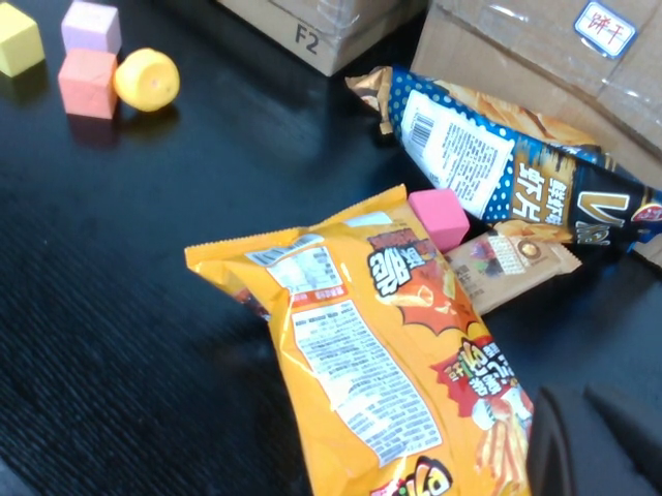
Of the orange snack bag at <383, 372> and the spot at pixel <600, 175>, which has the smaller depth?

orange snack bag at <383, 372>

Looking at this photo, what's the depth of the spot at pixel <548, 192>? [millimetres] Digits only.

435

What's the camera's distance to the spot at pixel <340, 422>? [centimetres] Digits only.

32.6

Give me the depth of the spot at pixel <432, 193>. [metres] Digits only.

0.470

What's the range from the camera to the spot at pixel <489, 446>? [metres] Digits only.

0.335

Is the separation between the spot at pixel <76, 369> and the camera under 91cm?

Yep.

